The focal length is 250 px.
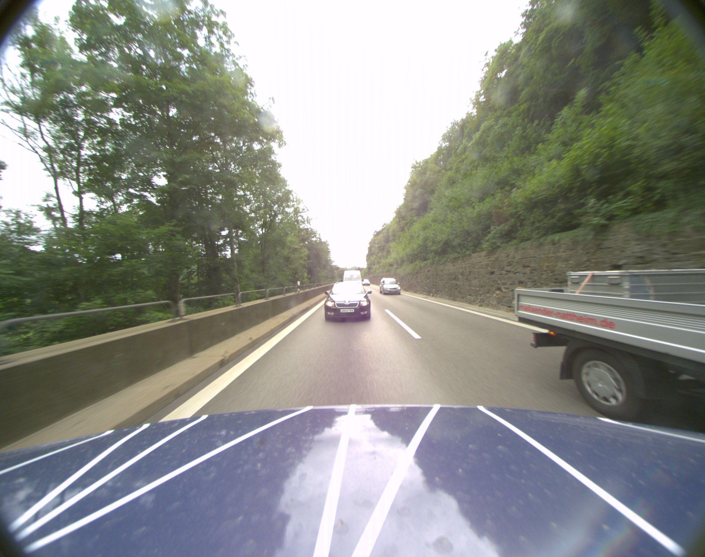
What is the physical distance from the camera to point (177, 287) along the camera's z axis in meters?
13.3

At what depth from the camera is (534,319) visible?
134 inches

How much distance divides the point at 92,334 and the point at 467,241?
722 inches

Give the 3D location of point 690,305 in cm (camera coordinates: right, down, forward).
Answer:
(257, 18, 189)

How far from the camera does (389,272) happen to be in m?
45.3

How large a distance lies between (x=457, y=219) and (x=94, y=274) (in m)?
18.7

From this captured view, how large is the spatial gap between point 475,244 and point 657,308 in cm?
1340

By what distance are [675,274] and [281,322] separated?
9.07 meters

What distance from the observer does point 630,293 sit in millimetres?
2293

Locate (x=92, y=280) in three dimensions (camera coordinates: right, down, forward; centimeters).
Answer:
(-925, -2, 875)

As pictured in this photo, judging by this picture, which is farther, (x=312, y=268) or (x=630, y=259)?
(x=312, y=268)

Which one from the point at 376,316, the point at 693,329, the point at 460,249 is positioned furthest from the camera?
the point at 460,249

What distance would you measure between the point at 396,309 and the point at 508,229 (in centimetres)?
637

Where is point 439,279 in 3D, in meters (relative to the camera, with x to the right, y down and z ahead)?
(6.48, -0.15, 18.73)

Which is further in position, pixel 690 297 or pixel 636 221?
pixel 636 221

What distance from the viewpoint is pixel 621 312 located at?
2397 millimetres

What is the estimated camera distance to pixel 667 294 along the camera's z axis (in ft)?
6.84

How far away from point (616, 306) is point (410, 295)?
66.4ft

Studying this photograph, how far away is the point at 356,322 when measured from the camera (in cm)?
950

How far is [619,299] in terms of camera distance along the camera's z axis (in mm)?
2416

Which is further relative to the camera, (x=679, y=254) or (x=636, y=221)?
(x=636, y=221)

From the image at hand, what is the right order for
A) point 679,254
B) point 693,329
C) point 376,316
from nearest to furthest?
1. point 693,329
2. point 679,254
3. point 376,316

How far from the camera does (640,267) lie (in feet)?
7.28
